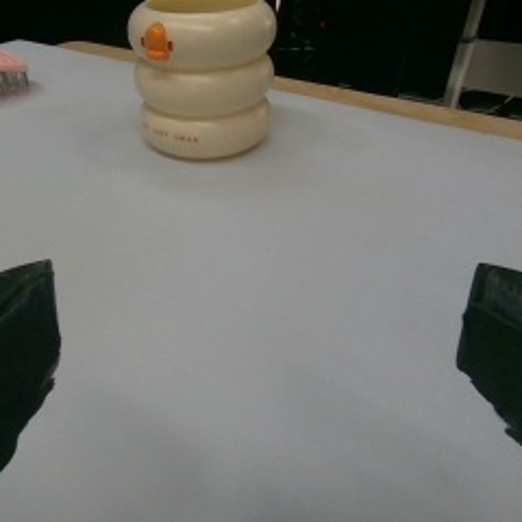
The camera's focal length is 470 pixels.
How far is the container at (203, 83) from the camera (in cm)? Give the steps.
Actual size: about 9.6 cm
Edge pixels: (135, 80), (272, 80)
Size in pixels = 272 - 135 = 137 px
Distance from the camera = focal length * actual size / size in pixels = 470 * 9.6 / 137 = 32.9 cm
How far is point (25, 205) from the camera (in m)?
0.31
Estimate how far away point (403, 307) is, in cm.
22.4
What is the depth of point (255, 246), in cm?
26.5
